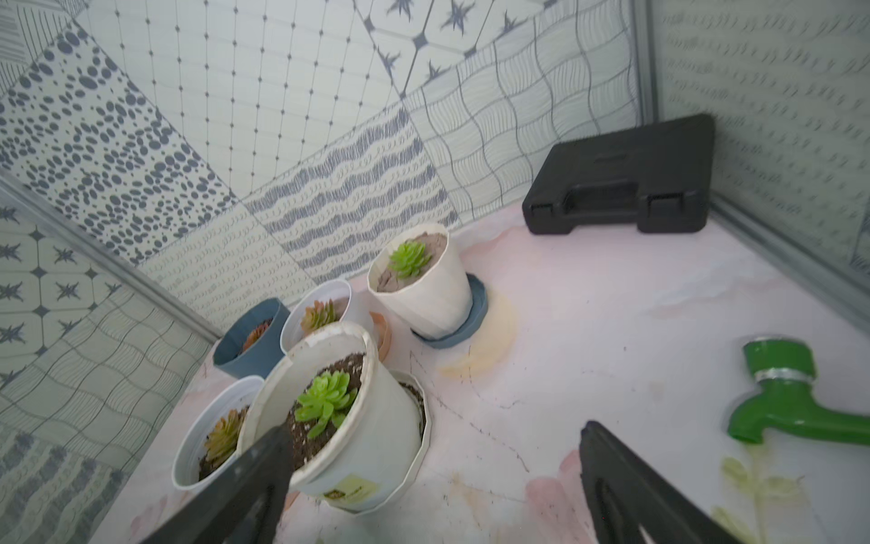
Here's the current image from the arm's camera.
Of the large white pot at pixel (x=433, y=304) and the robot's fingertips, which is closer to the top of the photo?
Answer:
the large white pot at pixel (x=433, y=304)
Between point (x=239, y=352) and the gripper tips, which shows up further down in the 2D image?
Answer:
the gripper tips
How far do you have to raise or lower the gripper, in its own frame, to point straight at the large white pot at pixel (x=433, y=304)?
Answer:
138 mm down
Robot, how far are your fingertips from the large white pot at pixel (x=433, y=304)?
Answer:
approximately 313 mm
